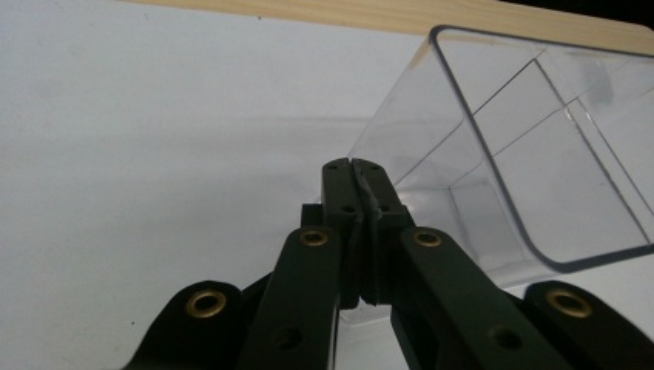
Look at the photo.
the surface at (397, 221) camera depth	3.3 inches
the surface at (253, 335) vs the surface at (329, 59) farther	the surface at (329, 59)
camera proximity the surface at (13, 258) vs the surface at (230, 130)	the surface at (13, 258)
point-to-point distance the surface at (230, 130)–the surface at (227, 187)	1.3 inches
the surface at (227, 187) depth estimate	6.2 inches
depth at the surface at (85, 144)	5.8 inches
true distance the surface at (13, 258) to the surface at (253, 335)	4.9 inches
